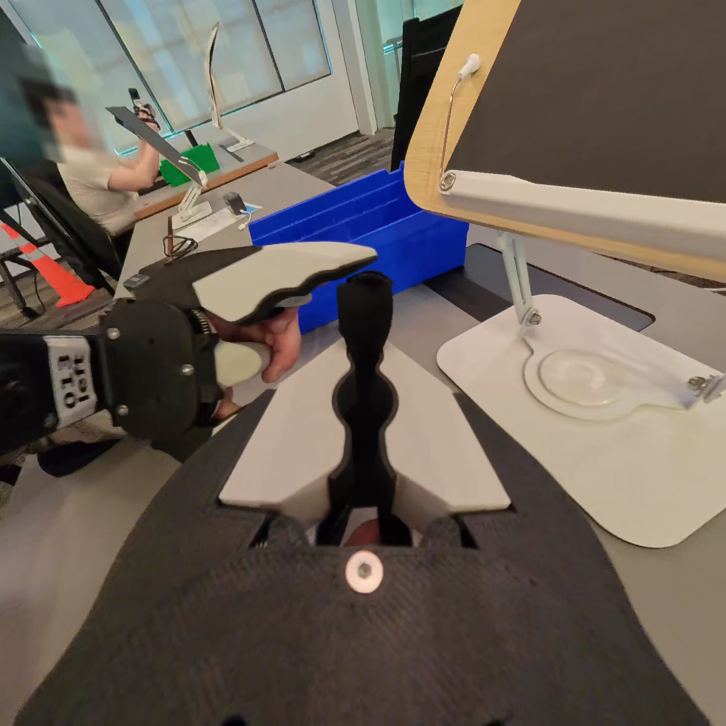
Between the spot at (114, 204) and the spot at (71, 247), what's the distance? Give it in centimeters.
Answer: Approx. 37.4 centimeters.
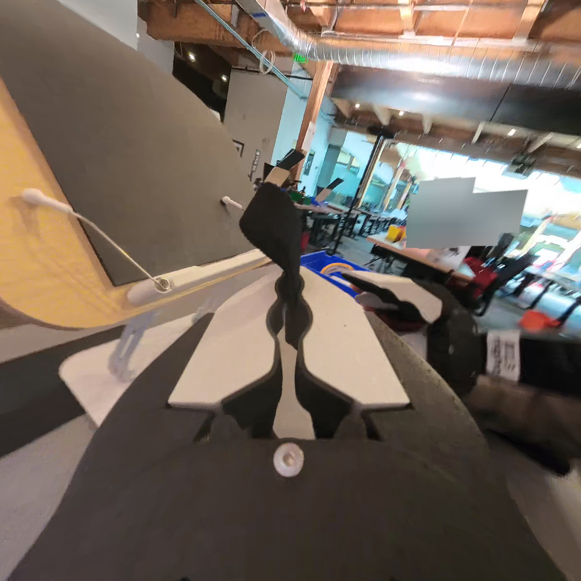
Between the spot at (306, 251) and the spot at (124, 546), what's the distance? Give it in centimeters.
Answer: Approx. 407.9 centimeters.
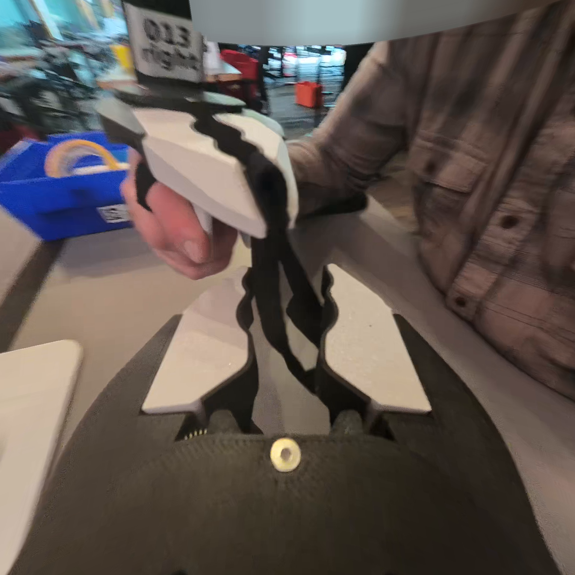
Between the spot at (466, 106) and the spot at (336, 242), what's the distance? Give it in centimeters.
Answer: Approx. 21.4 centimeters.
